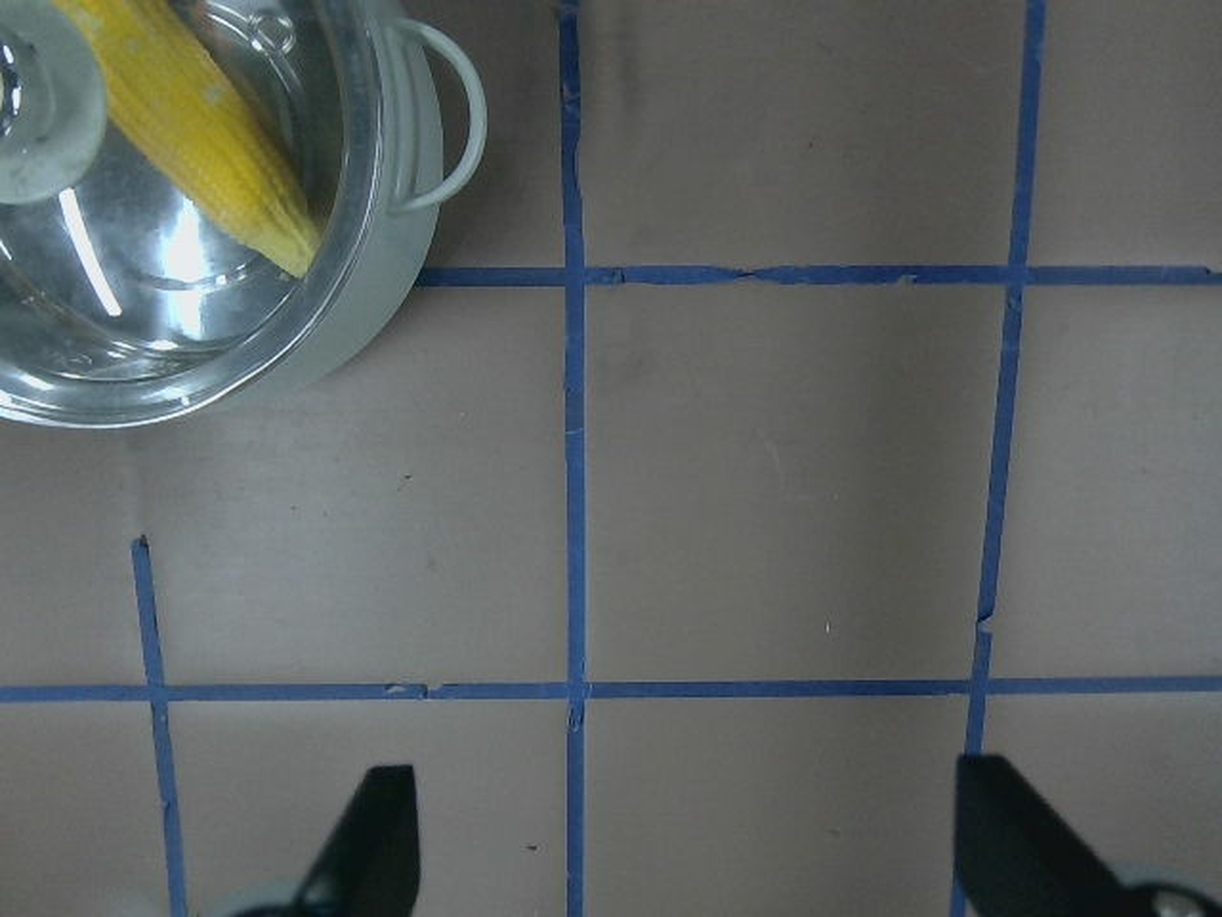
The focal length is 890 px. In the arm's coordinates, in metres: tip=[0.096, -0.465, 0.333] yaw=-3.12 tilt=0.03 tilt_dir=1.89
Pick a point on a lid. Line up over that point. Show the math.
Lid: at (180, 220)
Where the gripper would land: (632, 477)
Offset right in the picture ≈ -0.216 m
Offset up in the picture ≈ 0.138 m
Picture right, in the arm's axes = (cos(yaw), sin(yaw)) = (cos(-3.12), sin(-3.12)) = (-1.000, -0.022)
Picture up, in the arm's axes = (-sin(yaw), cos(yaw)) = (0.022, -1.000)
Move = offset right × picture right + offset up × picture up = -0.216 × (-1.000, -0.022) + 0.138 × (0.022, -1.000) = (0.219, -0.133) m
New position = tip + move = (0.096, -0.465) + (0.219, -0.133) = (0.315, -0.598) m
Distance to move = √(0.219² + (-0.133)²) = 0.256 m
Lined up before moving (within 0.02 m)? 0.256 ≥ 0.02, so no
